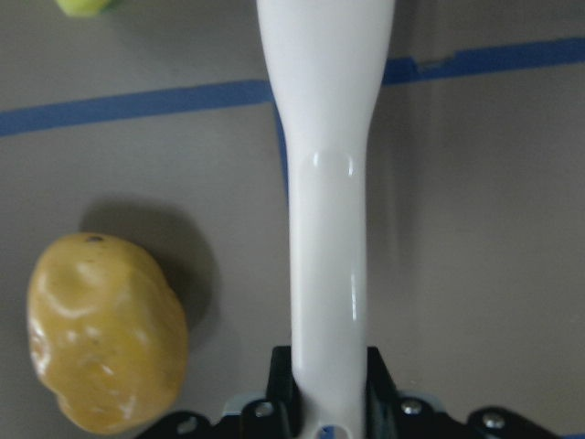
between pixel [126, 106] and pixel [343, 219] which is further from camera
pixel [126, 106]
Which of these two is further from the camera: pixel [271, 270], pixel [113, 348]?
pixel [271, 270]
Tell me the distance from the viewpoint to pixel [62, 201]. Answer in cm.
19.7
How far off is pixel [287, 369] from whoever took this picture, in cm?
14.0
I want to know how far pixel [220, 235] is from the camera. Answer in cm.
20.4
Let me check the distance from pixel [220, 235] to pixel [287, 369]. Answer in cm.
8.3
